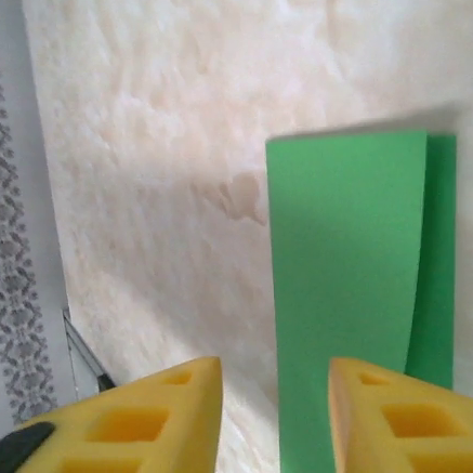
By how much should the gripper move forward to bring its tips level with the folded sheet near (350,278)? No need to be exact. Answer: 0.08 m.
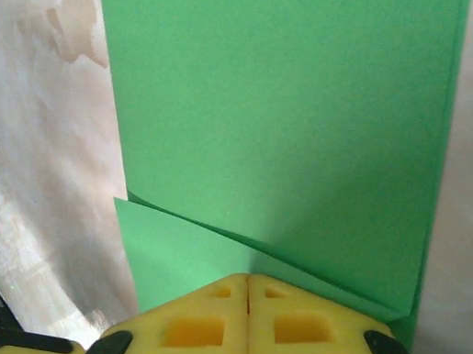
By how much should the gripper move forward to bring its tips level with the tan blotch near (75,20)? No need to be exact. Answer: 0.07 m.
